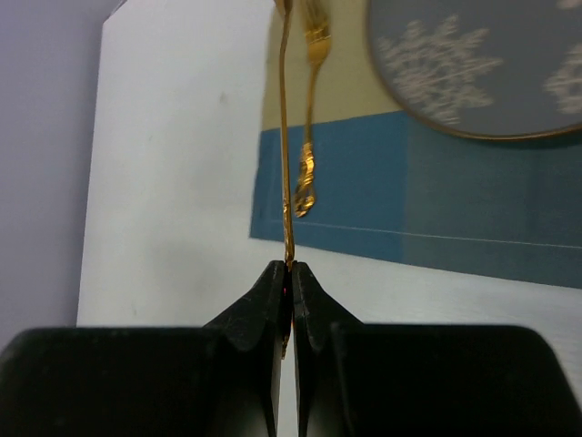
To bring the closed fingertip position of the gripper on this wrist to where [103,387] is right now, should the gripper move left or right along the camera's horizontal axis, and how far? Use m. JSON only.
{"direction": "left", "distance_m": 0.016}

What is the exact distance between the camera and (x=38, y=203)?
28.61 inches

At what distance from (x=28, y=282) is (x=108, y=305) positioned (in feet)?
0.747

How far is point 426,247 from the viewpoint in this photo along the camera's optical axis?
239mm

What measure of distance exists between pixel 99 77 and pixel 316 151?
66.7cm

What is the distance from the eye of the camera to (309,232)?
12.32 inches

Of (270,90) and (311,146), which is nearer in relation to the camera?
(311,146)

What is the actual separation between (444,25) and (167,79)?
416mm

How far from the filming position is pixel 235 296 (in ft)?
1.252

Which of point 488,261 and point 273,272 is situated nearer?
point 273,272

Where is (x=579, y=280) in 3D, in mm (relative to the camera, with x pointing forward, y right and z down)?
(182, 150, 33)

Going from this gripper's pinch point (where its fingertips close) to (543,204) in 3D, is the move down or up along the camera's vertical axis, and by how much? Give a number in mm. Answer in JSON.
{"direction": "up", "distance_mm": 28}

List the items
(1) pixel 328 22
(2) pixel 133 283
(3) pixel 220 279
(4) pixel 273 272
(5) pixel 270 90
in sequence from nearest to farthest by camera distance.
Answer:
(4) pixel 273 272
(1) pixel 328 22
(5) pixel 270 90
(3) pixel 220 279
(2) pixel 133 283

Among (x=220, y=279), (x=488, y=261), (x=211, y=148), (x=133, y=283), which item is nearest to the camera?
(x=488, y=261)

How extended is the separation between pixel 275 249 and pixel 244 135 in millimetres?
134

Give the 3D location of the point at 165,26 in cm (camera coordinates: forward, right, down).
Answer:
(54.8, -18.8, -29.4)

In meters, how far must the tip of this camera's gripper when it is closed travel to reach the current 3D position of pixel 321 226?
0.159

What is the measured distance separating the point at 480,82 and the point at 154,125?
1.546 feet

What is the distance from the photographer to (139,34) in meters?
0.623

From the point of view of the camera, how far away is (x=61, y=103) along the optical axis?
2.450 feet

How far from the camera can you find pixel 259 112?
1.229 ft

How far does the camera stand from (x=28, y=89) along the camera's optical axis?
70.5 centimetres

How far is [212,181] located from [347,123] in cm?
19.7

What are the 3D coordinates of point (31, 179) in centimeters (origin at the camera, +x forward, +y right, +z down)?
(71.6, -51.9, -7.6)

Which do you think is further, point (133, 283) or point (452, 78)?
point (133, 283)

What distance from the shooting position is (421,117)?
229 millimetres

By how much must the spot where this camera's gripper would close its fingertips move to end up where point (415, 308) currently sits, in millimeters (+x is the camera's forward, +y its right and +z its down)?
(94, 87, 41)
